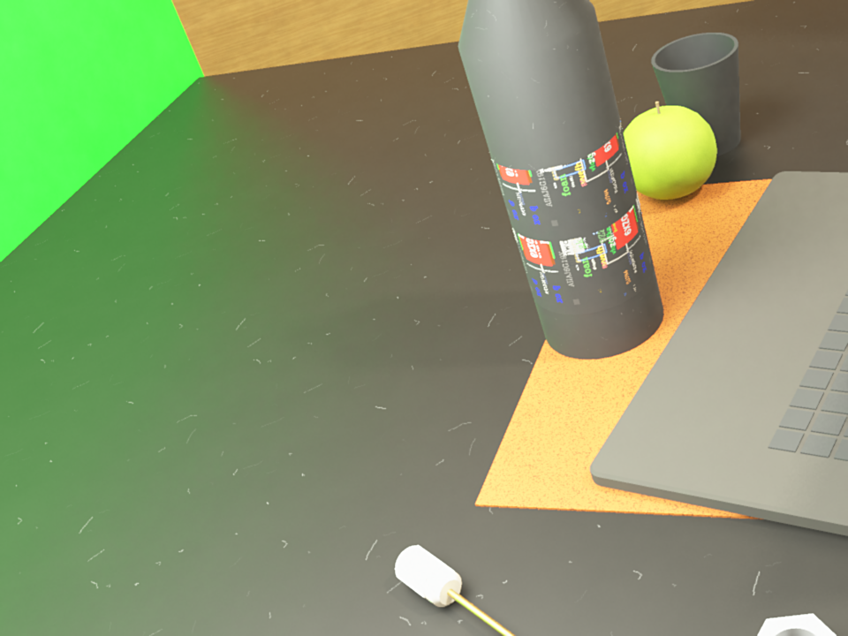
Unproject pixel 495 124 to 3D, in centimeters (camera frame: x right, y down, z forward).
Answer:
(4.5, -12.2, 74.2)

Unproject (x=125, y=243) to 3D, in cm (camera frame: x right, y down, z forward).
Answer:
(-31.1, -7.8, 122.7)

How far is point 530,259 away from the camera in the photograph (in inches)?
31.58

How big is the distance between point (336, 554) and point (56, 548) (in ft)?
0.745

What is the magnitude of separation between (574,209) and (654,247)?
0.182 m

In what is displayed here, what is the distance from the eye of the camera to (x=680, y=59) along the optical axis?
1018 mm

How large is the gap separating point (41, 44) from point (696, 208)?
2.620 ft

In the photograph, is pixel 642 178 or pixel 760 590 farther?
pixel 642 178

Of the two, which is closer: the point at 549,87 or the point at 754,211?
the point at 549,87

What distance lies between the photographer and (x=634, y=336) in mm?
820

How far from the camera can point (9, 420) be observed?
1.003 meters

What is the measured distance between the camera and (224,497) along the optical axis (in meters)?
0.827

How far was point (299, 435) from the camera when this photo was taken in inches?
33.87

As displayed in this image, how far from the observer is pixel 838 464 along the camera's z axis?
2.175 ft

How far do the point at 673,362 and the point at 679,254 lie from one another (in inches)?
5.84

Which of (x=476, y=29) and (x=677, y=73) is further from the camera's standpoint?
(x=677, y=73)

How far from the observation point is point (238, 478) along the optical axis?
0.841 meters
